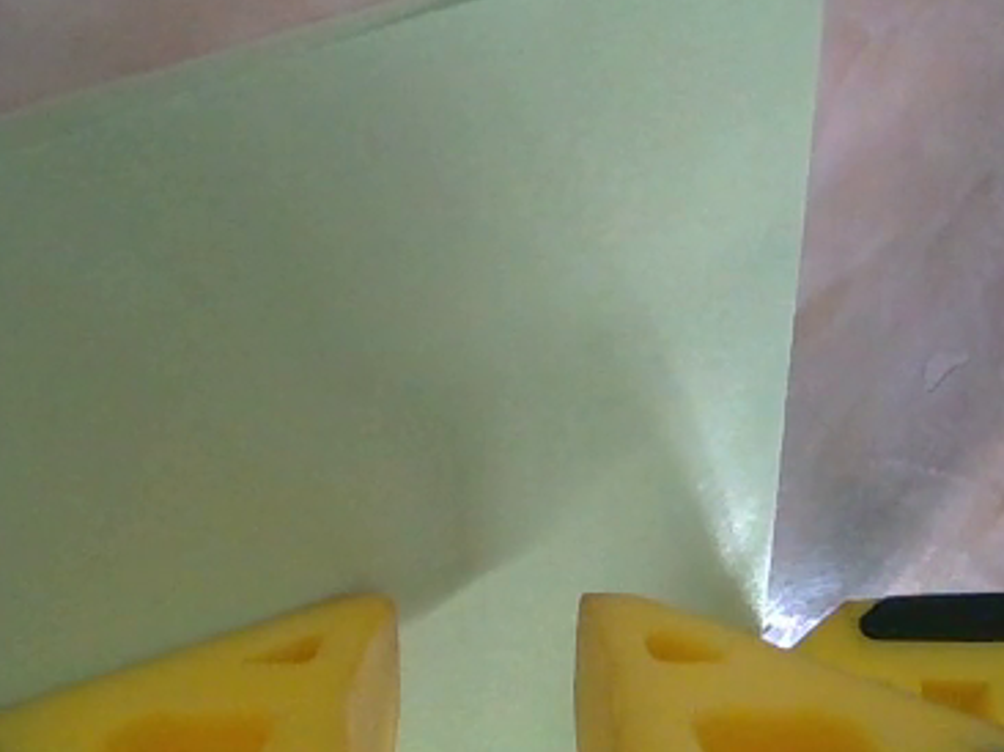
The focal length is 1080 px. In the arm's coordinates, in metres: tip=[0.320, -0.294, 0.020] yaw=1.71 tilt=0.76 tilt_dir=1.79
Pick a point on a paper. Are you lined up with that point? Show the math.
Paper: at (407, 297)
Where the gripper would land, going straight down: (439, 613)
Gap right in the picture ≈ -0.003 m
Gap up in the picture ≈ 0.033 m
Picture right, in the arm's axes = (cos(yaw), sin(yaw)) = (cos(1.71), sin(1.71)) = (-0.139, 0.990)
Picture up, in the arm's axes = (-sin(yaw), cos(yaw)) = (-0.990, -0.139)
Move = gap right × picture right + gap up × picture up = -0.003 × (-0.139, 0.990) + 0.033 × (-0.990, -0.139) = (-0.032, -0.008) m
Target = tip + move = (0.320, -0.294) + (-0.032, -0.008) = (0.288, -0.302) m
Length of the move = √((-0.032)² + (-0.008)²) = 0.033 m
Lined up (within 0.02 m)? 0.033 ≥ 0.02, so no
